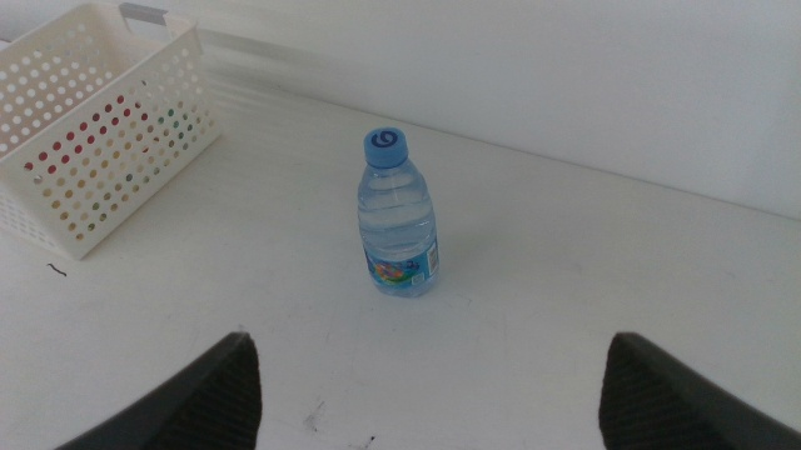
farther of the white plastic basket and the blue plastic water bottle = white plastic basket
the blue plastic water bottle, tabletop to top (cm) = 17
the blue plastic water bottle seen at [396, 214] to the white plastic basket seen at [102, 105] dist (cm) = 31
